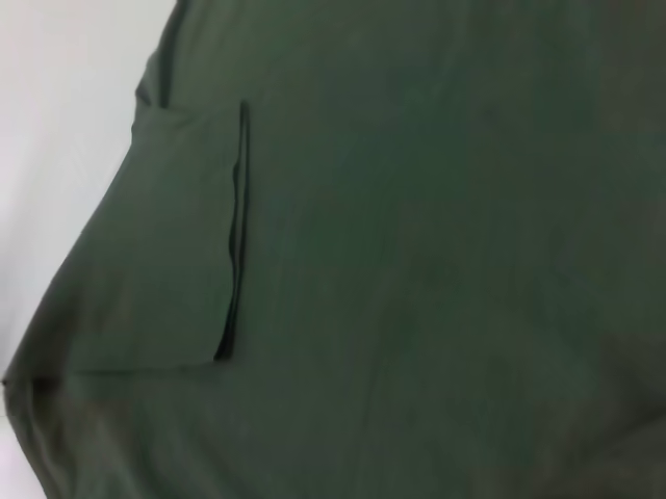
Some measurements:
(1) At what distance from the camera does pixel 16,137 appear, in centimetres?
Solution: 59.0 centimetres
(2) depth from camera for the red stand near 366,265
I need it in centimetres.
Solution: red stand not visible
(3) Any folded sleeve in view?
Solution: yep
(4) How far off is pixel 411,316 from whoever took this picture, in centimetres?
Solution: 31.8 centimetres
